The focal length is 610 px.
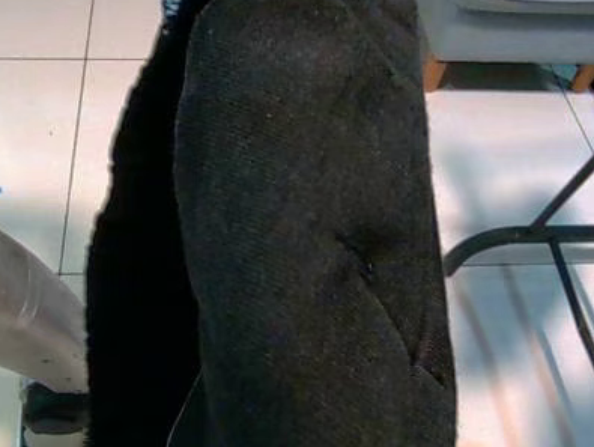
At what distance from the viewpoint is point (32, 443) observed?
2.412 ft

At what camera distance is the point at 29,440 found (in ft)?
2.392

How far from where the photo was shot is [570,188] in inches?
35.93

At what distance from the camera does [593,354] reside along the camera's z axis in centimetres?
99.2

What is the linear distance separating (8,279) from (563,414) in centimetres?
81.9

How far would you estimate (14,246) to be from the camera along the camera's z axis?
46.2 centimetres

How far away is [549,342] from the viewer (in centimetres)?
99.9

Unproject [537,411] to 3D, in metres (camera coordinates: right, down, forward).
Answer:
(0.354, 0.279, 0.935)

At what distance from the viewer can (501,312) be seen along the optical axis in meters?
1.023

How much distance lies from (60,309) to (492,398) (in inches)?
26.84

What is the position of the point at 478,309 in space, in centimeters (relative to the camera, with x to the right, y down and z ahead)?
(29.3, 14.0, 101.9)

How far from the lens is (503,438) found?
0.910 meters

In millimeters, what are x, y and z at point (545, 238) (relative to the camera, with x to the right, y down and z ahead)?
(389, 24, 999)

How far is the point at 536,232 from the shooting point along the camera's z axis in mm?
996
